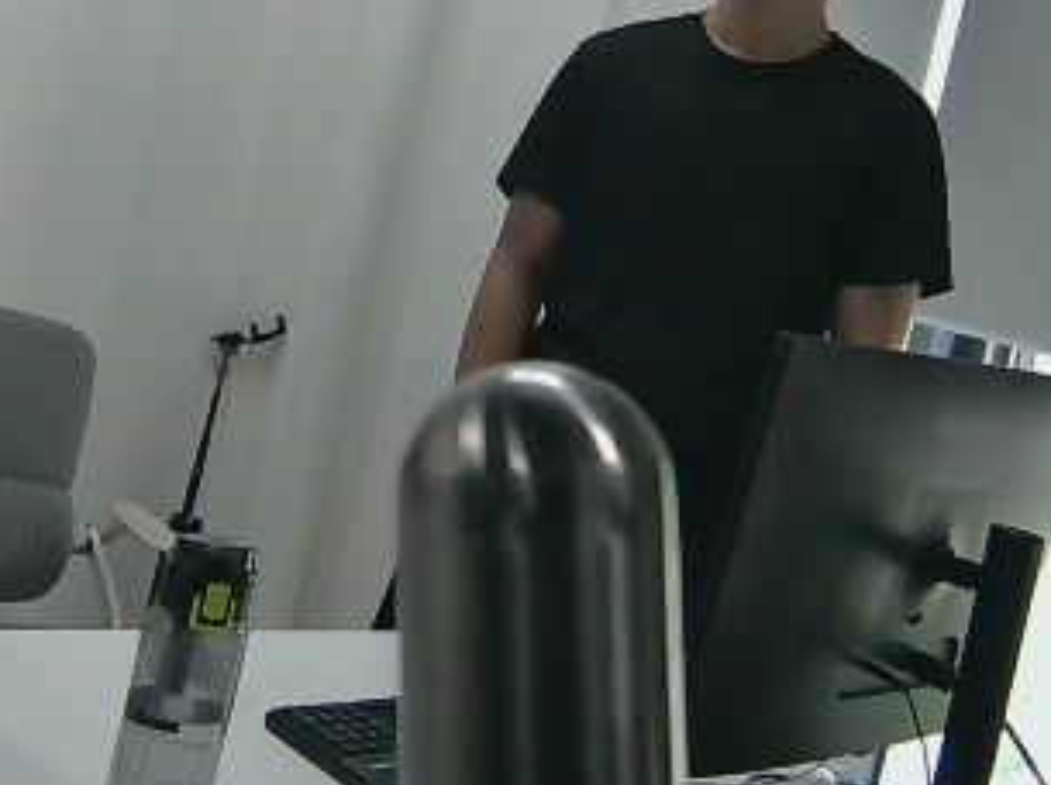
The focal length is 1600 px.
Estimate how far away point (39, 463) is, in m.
2.40
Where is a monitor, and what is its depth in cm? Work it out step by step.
Pixel: (887, 459)
Edges: (806, 759), (941, 358)
Apparent span = √((941 - 806)² + (759 - 358)²) = 423 px
Physical span ≈ 32.0 cm
Depth = focal length · physical span / apparent span = 1600 · 32.0 / 423 = 121.0 cm
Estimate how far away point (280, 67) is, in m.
2.86
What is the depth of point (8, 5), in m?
2.59
